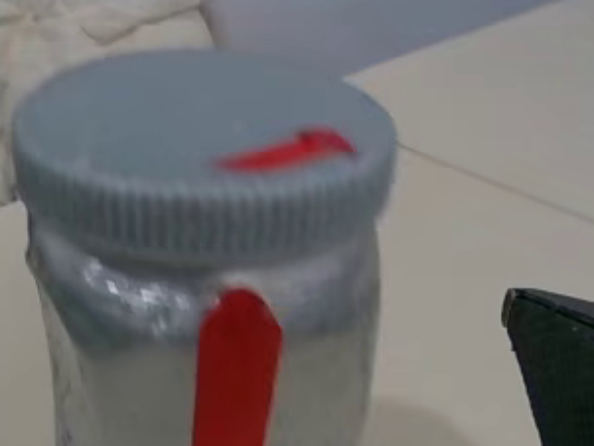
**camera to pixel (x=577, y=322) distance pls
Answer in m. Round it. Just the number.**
0.09

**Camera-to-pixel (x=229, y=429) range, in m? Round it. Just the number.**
0.10

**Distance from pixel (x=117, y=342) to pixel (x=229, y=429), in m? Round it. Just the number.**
0.02

